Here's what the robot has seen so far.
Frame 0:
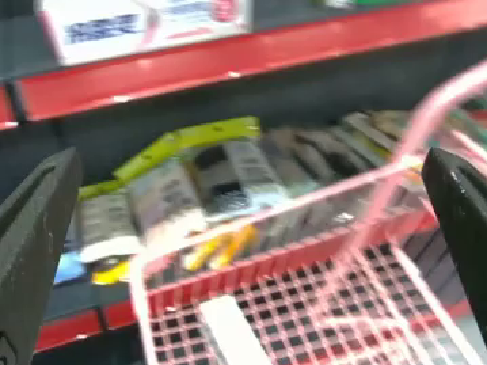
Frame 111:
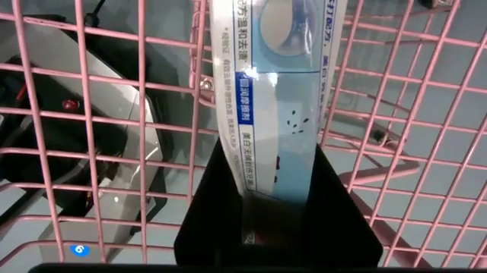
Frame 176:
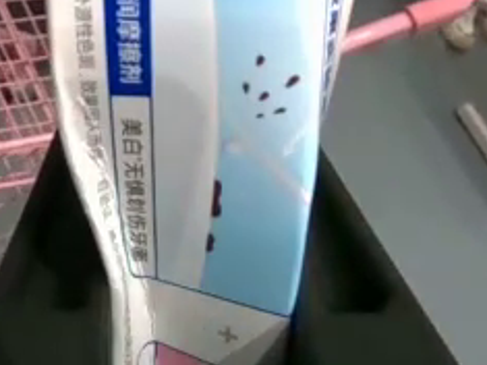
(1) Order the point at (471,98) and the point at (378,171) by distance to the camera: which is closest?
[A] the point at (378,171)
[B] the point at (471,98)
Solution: [A] the point at (378,171)
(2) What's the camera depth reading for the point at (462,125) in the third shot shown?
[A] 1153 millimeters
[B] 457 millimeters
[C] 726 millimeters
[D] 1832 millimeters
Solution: [D] 1832 millimeters
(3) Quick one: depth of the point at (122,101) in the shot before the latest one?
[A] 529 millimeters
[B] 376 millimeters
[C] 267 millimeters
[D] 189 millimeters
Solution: [A] 529 millimeters
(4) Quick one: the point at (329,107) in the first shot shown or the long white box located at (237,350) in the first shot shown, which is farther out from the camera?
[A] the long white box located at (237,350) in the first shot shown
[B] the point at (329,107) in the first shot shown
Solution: [B] the point at (329,107) in the first shot shown
